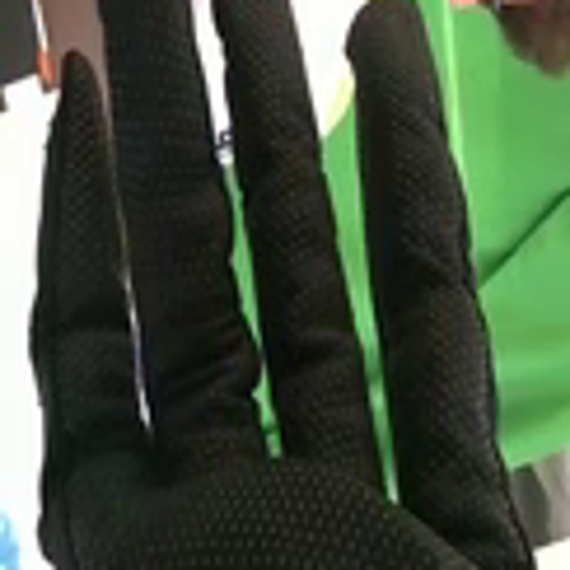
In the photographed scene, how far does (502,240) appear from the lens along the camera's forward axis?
1225 millimetres

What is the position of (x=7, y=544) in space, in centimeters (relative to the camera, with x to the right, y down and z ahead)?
(-12.2, 6.4, 23.3)

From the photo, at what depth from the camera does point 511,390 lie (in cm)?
129.2

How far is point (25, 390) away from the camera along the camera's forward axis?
266mm

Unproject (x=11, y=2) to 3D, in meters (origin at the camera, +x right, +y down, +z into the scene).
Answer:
(-0.155, -0.090, 0.293)

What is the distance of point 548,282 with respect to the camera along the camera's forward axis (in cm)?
122.9

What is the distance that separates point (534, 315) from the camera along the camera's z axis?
4.098ft

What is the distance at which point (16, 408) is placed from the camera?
0.842 ft

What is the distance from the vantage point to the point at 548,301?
123.9 cm

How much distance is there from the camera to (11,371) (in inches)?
10.09

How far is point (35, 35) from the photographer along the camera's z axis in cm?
31.3
